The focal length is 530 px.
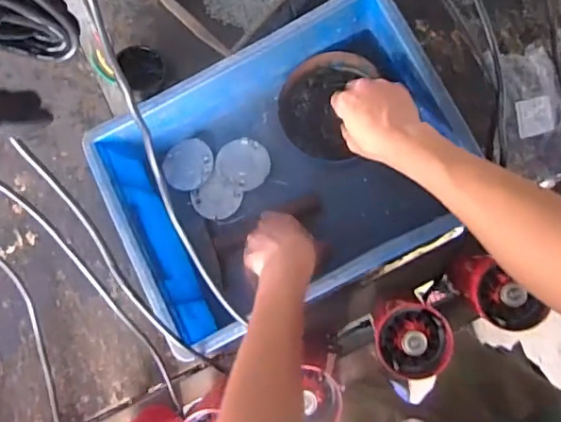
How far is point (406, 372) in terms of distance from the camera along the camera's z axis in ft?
1.861

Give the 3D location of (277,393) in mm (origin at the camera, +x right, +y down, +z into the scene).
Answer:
(-2, 157, 460)

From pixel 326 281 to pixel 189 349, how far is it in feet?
0.550

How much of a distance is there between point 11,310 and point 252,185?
16.23 inches

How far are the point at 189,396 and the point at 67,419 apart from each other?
0.182m

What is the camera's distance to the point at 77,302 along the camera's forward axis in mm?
792

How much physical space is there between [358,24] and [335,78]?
0.293 ft

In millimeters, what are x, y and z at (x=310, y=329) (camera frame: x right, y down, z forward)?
(40, 157, 711)

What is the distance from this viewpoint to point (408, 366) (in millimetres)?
570

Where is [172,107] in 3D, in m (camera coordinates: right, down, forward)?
(-0.132, -0.126, 0.643)

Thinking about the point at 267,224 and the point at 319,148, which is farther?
the point at 319,148

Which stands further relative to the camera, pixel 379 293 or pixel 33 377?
pixel 33 377

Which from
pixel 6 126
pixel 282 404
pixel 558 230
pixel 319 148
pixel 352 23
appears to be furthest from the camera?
pixel 319 148

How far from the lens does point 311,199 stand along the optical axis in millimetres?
734

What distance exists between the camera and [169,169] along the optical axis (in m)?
0.765

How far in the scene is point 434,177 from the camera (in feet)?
1.664

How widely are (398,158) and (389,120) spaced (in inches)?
1.72

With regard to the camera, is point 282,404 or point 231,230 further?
point 231,230

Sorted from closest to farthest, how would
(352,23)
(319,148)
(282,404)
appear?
(282,404), (352,23), (319,148)

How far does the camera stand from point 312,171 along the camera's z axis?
0.737 m

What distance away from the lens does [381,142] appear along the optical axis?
56.2 centimetres

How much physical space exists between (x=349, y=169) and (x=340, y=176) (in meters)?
0.015

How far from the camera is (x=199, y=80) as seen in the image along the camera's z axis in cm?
64.2
